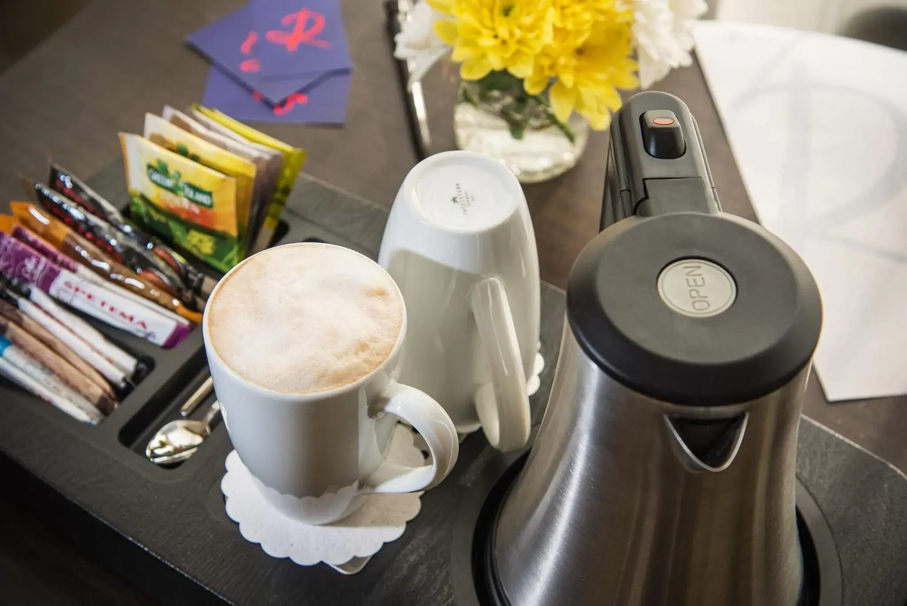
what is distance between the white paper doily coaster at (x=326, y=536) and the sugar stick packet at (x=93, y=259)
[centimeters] 20
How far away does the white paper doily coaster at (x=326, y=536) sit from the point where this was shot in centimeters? 57
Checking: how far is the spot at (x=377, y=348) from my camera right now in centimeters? 52
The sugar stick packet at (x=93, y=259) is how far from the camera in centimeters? 67
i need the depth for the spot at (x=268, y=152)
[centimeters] 68
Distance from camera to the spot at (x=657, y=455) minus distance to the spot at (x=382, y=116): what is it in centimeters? -38
